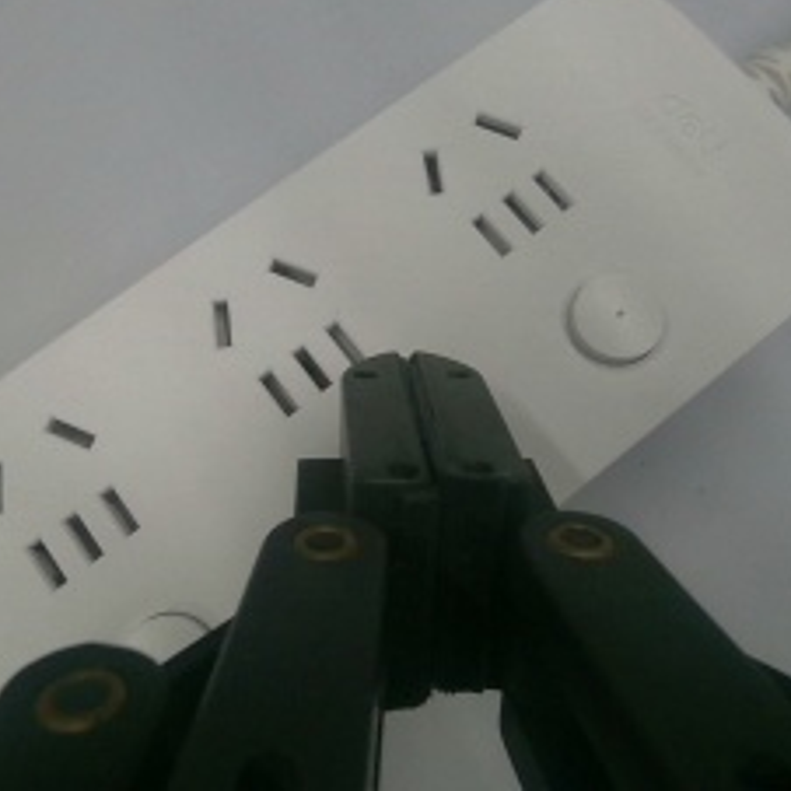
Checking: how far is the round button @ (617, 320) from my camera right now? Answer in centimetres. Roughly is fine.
Maybe 12 cm.
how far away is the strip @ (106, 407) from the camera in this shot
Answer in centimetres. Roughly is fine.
Estimated at 12 cm.
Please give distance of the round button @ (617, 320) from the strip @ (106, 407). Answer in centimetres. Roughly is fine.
Around 8 cm.
